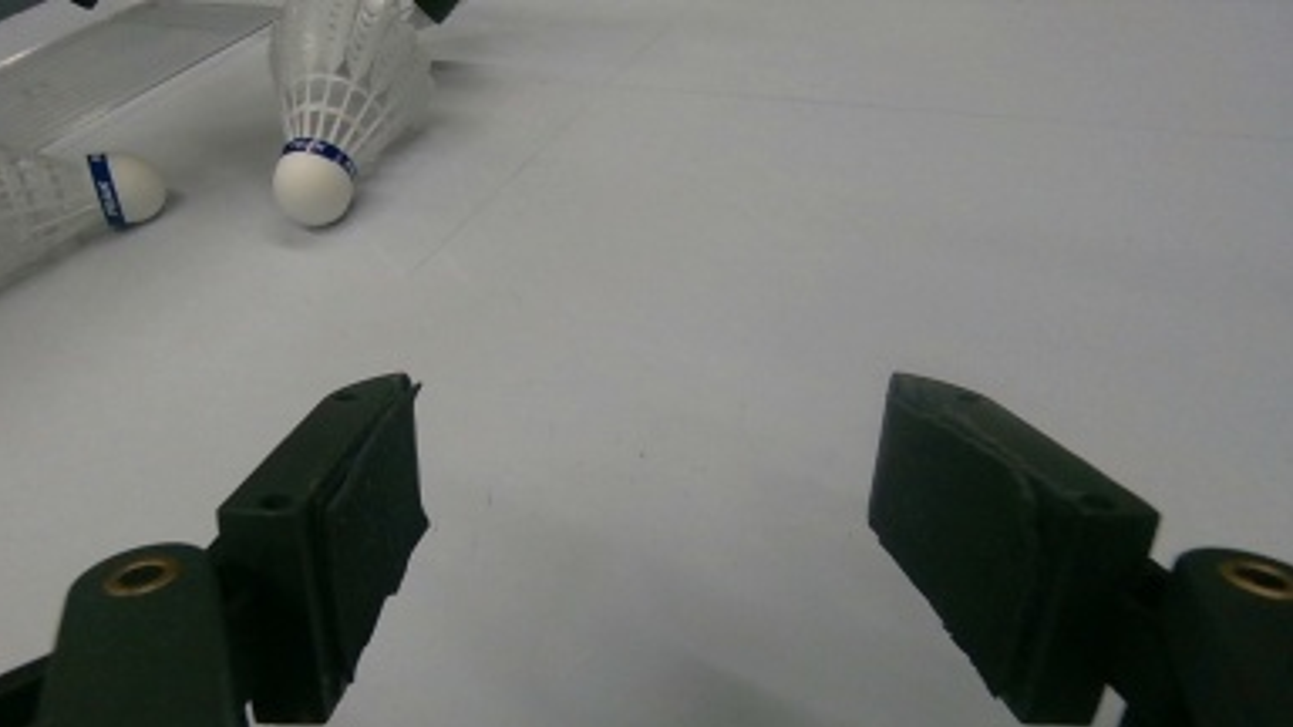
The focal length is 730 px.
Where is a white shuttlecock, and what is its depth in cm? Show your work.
Pixel: (348, 58)
Edge pixels: (284, 112), (422, 112)
Size in the image = 422 - 284 = 138 px
True size ≈ 5.2 cm
Distance from the camera = focal length * true size / size in the image = 730 * 5.2 / 138 = 27.5 cm
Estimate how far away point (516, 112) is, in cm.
29.6
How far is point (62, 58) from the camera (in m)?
0.436
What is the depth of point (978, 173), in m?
0.222
